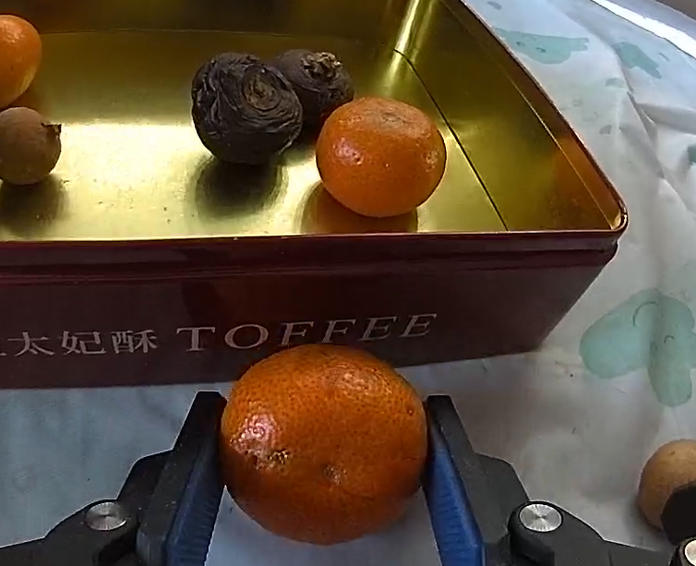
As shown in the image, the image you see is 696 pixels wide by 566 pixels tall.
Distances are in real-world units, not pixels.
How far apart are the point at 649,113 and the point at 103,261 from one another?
32.7cm

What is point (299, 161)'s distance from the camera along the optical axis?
0.641 ft

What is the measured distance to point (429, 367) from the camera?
15.3 centimetres

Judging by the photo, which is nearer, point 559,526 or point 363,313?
point 559,526

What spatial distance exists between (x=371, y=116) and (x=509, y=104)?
5.5 cm

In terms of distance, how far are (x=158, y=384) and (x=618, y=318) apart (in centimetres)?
14.9

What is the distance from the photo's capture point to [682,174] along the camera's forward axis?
0.27m

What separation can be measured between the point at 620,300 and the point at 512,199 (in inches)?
2.11

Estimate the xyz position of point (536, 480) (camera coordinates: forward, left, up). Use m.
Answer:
(0.137, -0.050, -0.052)

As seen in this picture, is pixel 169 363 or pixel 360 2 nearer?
pixel 169 363

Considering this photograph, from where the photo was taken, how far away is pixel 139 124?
189mm

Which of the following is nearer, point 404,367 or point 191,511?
point 191,511

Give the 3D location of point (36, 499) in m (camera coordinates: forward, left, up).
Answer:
(0.105, 0.067, -0.048)

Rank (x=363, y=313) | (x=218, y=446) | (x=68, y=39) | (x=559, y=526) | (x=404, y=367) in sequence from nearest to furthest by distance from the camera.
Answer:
(x=559, y=526), (x=218, y=446), (x=363, y=313), (x=404, y=367), (x=68, y=39)

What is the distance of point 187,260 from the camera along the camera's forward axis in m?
0.10

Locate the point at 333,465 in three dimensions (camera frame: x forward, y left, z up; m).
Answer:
(0.098, 0.002, -0.033)

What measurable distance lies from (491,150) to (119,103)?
0.461ft

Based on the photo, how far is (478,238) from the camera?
0.380 feet

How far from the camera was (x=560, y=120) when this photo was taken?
0.532 feet

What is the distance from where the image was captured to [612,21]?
42.7 cm

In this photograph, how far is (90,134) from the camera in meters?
0.18

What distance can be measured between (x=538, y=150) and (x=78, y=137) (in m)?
0.16

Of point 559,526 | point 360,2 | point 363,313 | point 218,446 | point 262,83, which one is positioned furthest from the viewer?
point 360,2
